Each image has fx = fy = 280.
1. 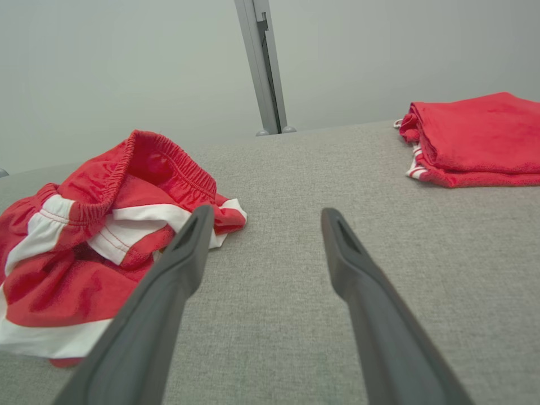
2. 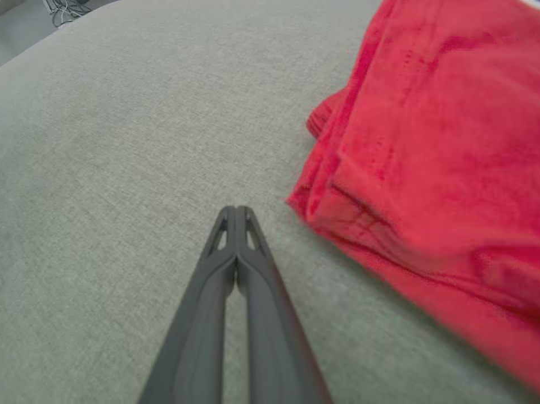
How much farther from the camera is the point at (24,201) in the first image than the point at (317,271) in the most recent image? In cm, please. 7.2 centimeters
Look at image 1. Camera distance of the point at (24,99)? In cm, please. 74.9 centimeters
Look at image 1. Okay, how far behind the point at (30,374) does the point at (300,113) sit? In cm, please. 49.1 centimeters
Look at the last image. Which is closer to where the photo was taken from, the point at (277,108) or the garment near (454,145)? the garment near (454,145)
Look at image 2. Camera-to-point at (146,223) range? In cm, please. 14.5 centimeters
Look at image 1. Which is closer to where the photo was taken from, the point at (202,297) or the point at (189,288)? the point at (189,288)
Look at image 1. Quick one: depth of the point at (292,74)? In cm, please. 62.4 centimeters
